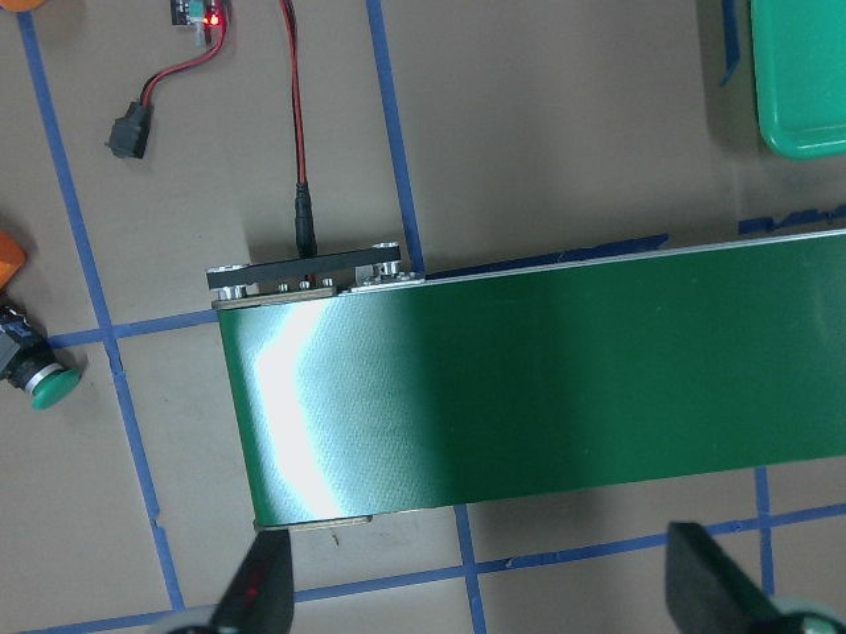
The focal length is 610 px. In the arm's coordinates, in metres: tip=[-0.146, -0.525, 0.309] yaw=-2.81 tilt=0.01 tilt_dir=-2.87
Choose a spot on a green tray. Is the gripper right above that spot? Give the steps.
Green tray: pixel (797, 33)
Where the gripper would land: (445, 366)
Error right in the picture ≈ 0.254 m
Error up in the picture ≈ 0.221 m
Picture right, in the arm's axes = (cos(yaw), sin(yaw)) = (cos(-2.81), sin(-2.81)) = (-0.946, -0.326)
Picture up, in the arm's axes = (-sin(yaw), cos(yaw)) = (0.326, -0.946)
Move = error right · picture right + error up · picture up = 0.254 · (-0.946, -0.326) + 0.221 · (0.326, -0.946) = (-0.168, -0.292) m
Target = tip + move = (-0.146, -0.525) + (-0.168, -0.292) = (-0.314, -0.817) m
Length of the move = √((-0.168)² + (-0.292)²) = 0.337 m
Lined up (within 0.02 m)? 0.337 ≥ 0.02, so no
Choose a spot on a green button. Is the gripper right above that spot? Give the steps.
Green button: pixel (60, 383)
Where the gripper would land: (445, 366)
Error right in the picture ≈ -0.279 m
Error up in the picture ≈ -0.016 m
Picture right, in the arm's axes = (cos(yaw), sin(yaw)) = (cos(-2.81), sin(-2.81)) = (-0.946, -0.326)
Picture up, in the arm's axes = (-sin(yaw), cos(yaw)) = (0.326, -0.946)
Move = error right · picture right + error up · picture up = -0.279 · (-0.946, -0.326) + (-0.016) · (0.326, -0.946) = (0.259, 0.106) m
Target = tip + move = (-0.146, -0.525) + (0.259, 0.106) = (0.113, -0.419) m
Length of the move = √(0.259² + 0.106²) = 0.280 m
Lined up (within 0.02 m)? 0.280 ≥ 0.02, so no
